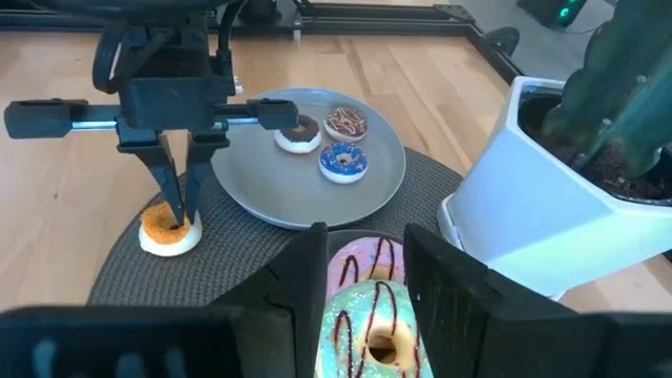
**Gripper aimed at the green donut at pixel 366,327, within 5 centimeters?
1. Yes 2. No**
2

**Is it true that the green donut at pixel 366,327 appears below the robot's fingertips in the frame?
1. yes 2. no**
1

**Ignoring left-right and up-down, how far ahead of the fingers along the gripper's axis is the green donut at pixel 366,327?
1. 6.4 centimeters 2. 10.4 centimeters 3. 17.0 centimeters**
1

